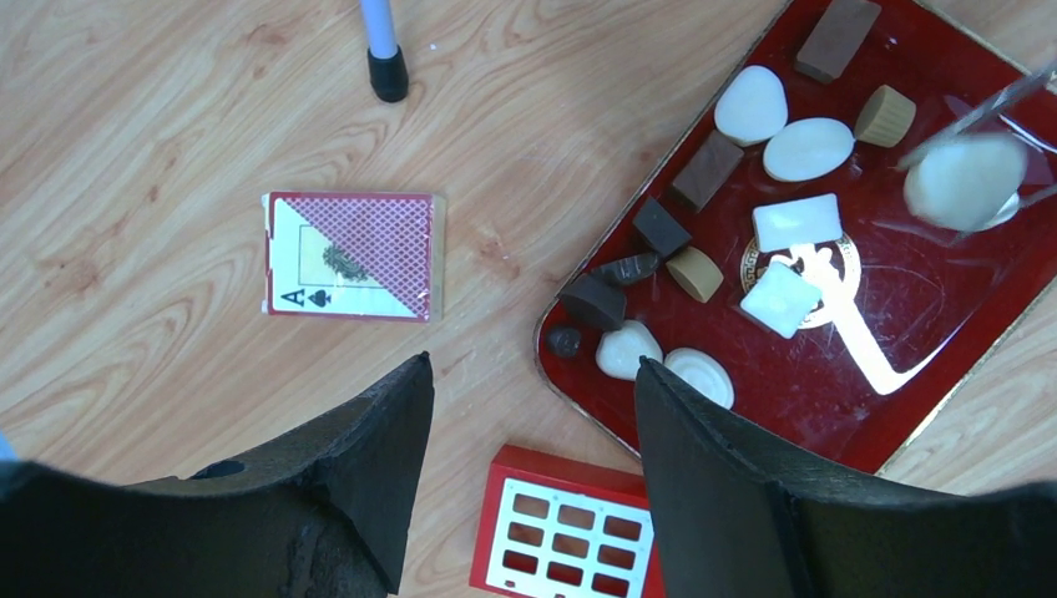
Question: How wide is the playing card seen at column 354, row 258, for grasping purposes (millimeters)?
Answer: 63

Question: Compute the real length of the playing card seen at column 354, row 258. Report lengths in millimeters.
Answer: 93

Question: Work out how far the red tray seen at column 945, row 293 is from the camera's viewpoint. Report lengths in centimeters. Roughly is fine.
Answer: 25

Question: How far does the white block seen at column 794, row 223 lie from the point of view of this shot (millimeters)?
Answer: 246

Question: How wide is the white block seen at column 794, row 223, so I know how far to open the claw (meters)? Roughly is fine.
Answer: 0.02

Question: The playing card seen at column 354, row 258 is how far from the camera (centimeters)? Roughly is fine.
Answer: 28

